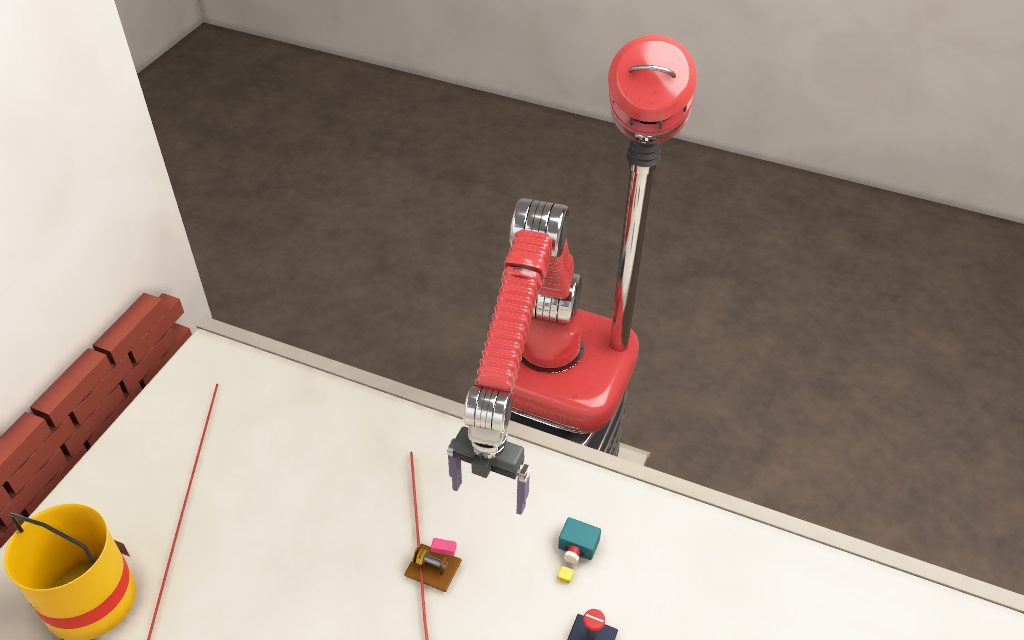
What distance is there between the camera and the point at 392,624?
200.2 centimetres

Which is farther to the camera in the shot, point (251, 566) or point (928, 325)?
point (928, 325)

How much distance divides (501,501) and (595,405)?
1.062ft

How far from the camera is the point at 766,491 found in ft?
10.265

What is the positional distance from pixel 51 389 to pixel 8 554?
632mm

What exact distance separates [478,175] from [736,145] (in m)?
1.179

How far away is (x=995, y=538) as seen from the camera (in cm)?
301.6

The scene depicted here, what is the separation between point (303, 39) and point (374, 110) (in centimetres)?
70.6

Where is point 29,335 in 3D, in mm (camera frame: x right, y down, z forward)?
(-1149, 37, 2298)

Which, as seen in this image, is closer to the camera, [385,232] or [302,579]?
[302,579]

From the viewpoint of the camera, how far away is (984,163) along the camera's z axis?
155.90 inches

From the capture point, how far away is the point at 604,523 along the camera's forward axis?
2.174 m

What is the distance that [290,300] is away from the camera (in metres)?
3.712

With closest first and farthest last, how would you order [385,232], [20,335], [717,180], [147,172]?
[20,335], [147,172], [385,232], [717,180]

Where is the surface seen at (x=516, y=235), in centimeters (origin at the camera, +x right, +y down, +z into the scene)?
(0.9, -16.3, 185.9)

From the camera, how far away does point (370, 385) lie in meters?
2.438

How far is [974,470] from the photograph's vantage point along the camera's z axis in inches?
125.74

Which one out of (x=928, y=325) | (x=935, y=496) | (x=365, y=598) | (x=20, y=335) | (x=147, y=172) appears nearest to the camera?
(x=365, y=598)

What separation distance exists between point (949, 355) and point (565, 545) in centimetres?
211.4

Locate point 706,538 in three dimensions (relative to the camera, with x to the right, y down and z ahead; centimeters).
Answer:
(43.4, 48.7, 215.0)

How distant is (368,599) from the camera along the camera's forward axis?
204.0cm

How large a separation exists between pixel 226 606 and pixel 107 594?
238mm

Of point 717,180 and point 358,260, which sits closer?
point 358,260
